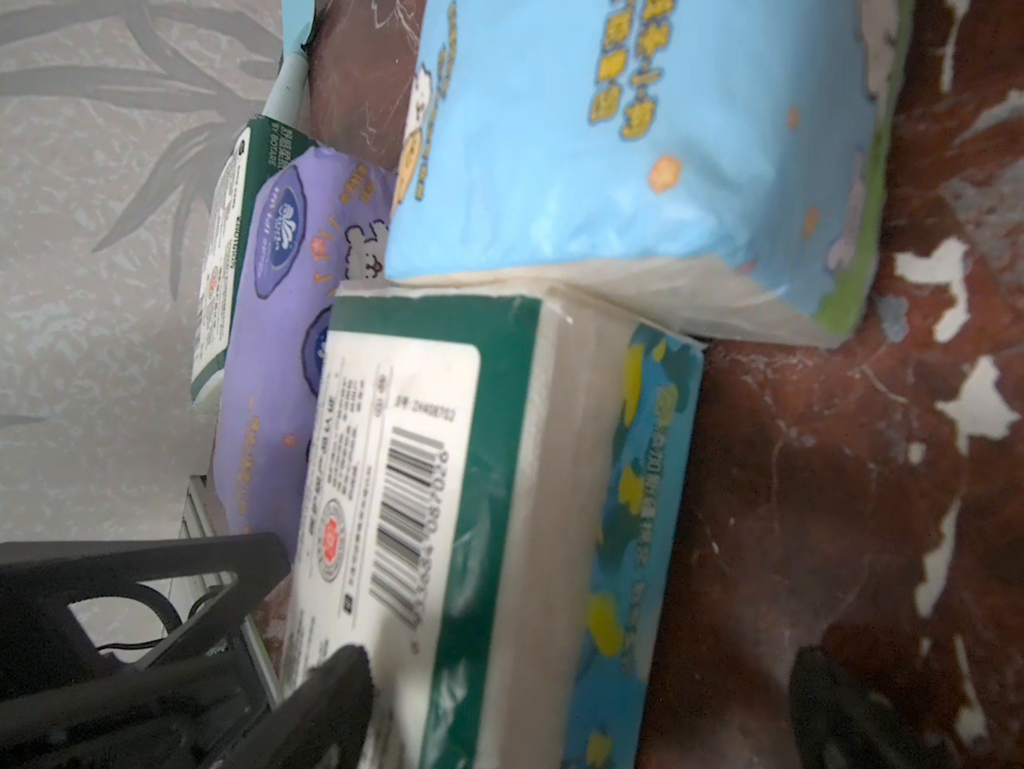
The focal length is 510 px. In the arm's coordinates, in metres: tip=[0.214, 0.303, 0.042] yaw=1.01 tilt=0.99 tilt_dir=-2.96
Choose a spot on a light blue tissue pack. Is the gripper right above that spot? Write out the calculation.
Light blue tissue pack: pixel (650, 109)
Where the gripper would land: (578, 668)
Error right in the picture ≈ 0.040 m
Error up in the picture ≈ 0.075 m
Picture right, in the arm's axes = (cos(yaw), sin(yaw)) = (cos(1.01), sin(1.01)) = (0.532, 0.847)
Picture up, in the arm's axes = (-sin(yaw), cos(yaw)) = (-0.847, 0.532)
Move = error right · picture right + error up · picture up = 0.040 · (0.532, 0.847) + 0.075 · (-0.847, 0.532) = (-0.042, 0.074) m
Goal = tip + move = (0.214, 0.303) + (-0.042, 0.074) = (0.172, 0.377) m
Length of the move = √((-0.042)² + 0.074²) = 0.085 m
Lined up (within 0.02 m)? 0.085 ≥ 0.02, so no
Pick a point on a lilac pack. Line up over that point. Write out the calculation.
Lilac pack: pixel (320, 209)
Where the gripper would land: (578, 668)
Error right in the picture ≈ -0.090 m
Error up in the picture ≈ 0.113 m
Picture right, in the arm's axes = (cos(yaw), sin(yaw)) = (cos(1.01), sin(1.01)) = (0.532, 0.847)
Picture up, in the arm's axes = (-sin(yaw), cos(yaw)) = (-0.847, 0.532)
Move = error right · picture right + error up · picture up = -0.090 · (0.532, 0.847) + 0.113 · (-0.847, 0.532) = (-0.144, -0.016) m
Goal = tip + move = (0.214, 0.303) + (-0.144, -0.016) = (0.070, 0.287) m
Length of the move = √((-0.144)² + (-0.016)²) = 0.145 m
Lined up already (within 0.02 m)? 0.145 ≥ 0.02, so no
